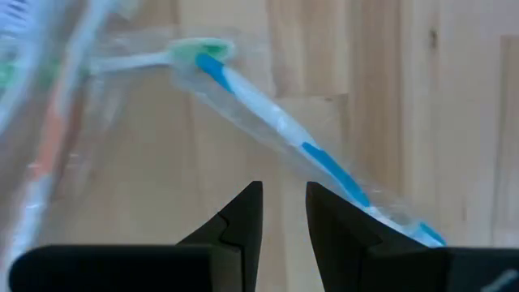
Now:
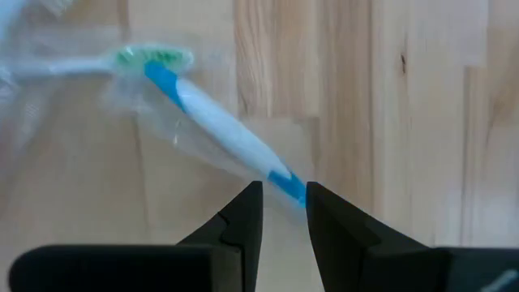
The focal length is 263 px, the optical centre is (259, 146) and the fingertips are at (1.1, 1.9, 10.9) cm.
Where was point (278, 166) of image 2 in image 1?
[310, 138]
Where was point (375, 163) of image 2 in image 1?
[402, 136]
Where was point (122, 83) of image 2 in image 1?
[179, 72]
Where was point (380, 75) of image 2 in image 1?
[409, 52]
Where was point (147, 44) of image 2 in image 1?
[197, 38]
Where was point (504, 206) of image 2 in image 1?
out of view
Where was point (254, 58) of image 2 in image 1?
[287, 44]
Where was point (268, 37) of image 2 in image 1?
[299, 24]
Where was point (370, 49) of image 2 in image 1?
[398, 26]
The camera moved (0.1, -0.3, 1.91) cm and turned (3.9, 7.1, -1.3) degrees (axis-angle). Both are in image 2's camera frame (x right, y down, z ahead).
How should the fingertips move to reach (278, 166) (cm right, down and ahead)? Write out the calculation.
Match in image 1: (310, 138)
Lens distortion: small
Corrected for the turn = (310, 138) rotated by (-3.9, -7.1, 1.3) degrees = (277, 157)
Shift in y = 157 - 166 = -9 px, too small to triangulate
Depth ≈ 11.8 cm
Right of the camera = (x - centre x) × depth / focal length = (278 - 259) × 11.8 / 263 = 0.9 cm
Down from the camera = (y - centre y) × depth / focal length = (166 - 146) × 11.8 / 263 = 0.9 cm
Offset = (right, down, depth) - fingertips = (0.9, 0.9, 11.8) - (1.1, 1.9, 10.9) = (-0.2, -1.0, 0.9) cm
Between the fingers? maybe
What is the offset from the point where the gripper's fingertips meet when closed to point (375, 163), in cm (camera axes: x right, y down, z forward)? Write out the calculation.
Match in image 1: (402, 136)
Lens distortion: small, but there's too little parallax to triangulate reliably
Depth ≈ 15.2 cm
Right of the camera = (x - centre x) × depth / focal length = (375 - 259) × 15.2 / 263 = 6.7 cm
Down from the camera = (y - centre y) × depth / focal length = (163 - 146) × 15.2 / 263 = 1.0 cm
Offset = (right, down, depth) - fingertips = (6.7, 1.0, 15.2) - (1.1, 1.9, 10.9) = (5.6, -0.9, 4.3) cm
Between the fingers? no
